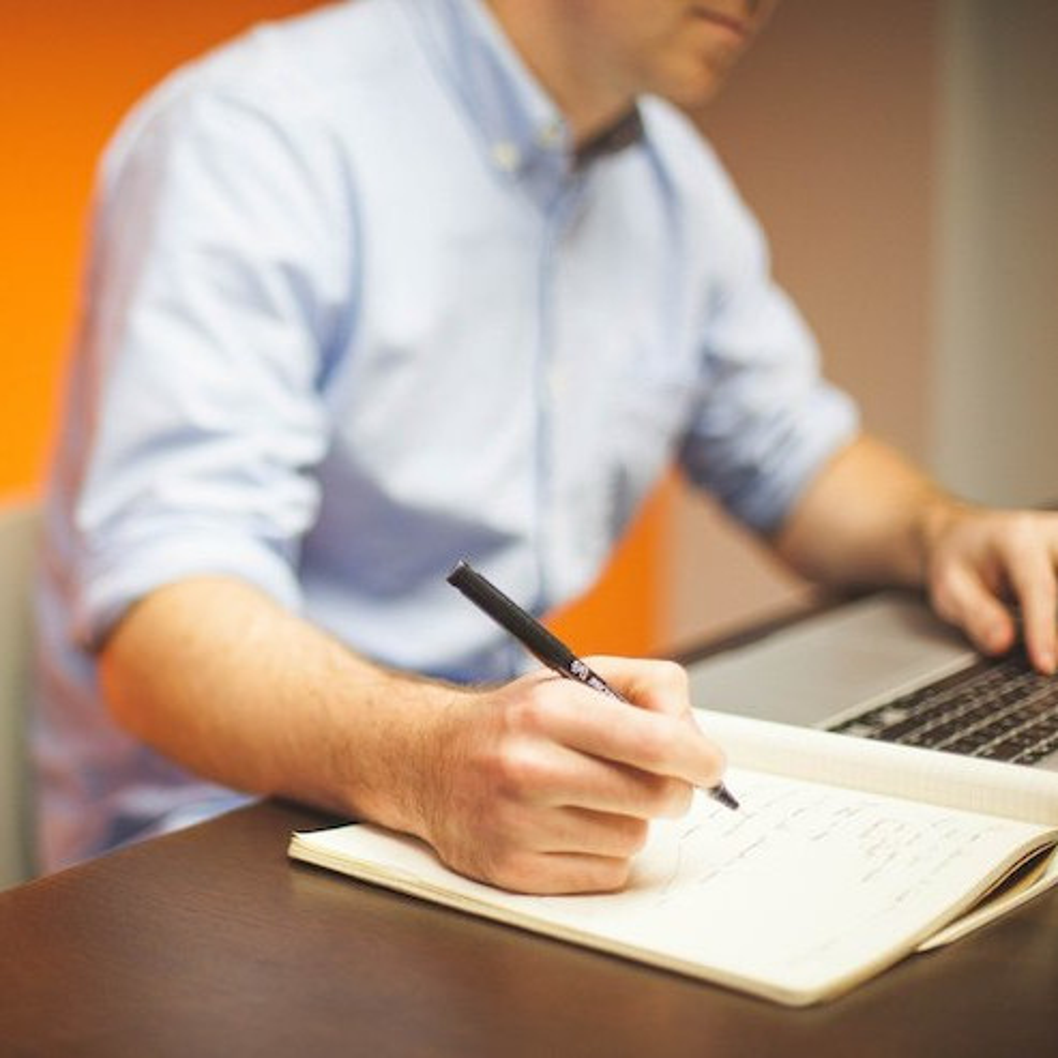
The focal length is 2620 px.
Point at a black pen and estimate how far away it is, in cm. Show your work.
Position in the image: (544, 642)
Edges: (453, 569), (737, 805)
Size in pixels = √((737 - 453)² + (805 - 569)²) = 369 px
True size ≈ 12.8 cm
Depth = focal length × true size / size in pixels = 2620 × 12.8 / 369 = 90.9 cm
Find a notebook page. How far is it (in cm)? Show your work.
Position in the image: (743, 885)
Edges: (292, 853), (1039, 833)
Size in pixels = √((1039 - 292)² + (853 - 833)²) = 747 px
True size ≈ 25.4 cm
Depth = focal length × true size / size in pixels = 2620 × 25.4 / 747 = 89.1 cm
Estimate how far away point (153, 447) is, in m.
1.200
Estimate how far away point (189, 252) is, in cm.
124.1
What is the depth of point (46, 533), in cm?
134.9
